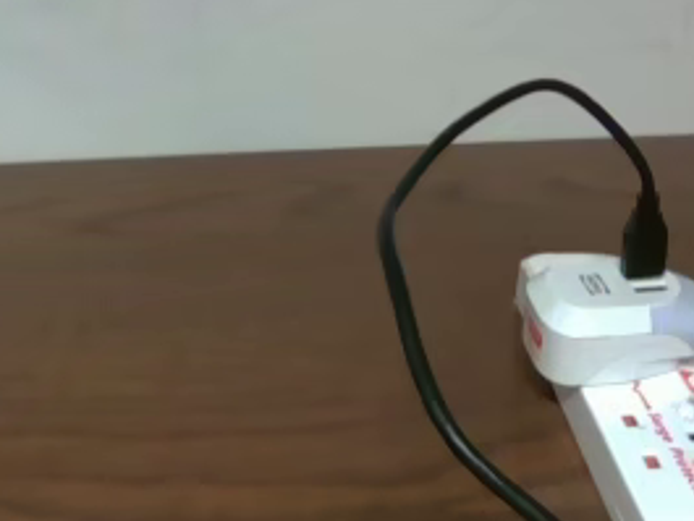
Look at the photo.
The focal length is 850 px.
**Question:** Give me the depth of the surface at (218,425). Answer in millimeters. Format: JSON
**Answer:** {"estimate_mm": 357}

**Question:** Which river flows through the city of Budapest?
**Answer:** The Danube.

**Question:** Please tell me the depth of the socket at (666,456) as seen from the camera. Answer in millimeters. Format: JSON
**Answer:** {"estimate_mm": 308}

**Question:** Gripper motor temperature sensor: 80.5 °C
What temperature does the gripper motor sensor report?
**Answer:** The gripper motor sensor reports a temperature of 80.5 °C.

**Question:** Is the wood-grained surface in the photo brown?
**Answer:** Yes, it is brown.

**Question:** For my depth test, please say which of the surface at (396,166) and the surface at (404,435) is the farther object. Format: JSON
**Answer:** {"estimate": "surface at (396,166)"}

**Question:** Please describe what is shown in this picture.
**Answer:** The picture shows a black cable plugged into a white adapter on a white surge protector, resting on a brown wood-grained surface against a pale background.

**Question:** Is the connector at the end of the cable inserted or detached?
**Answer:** It is inserted.

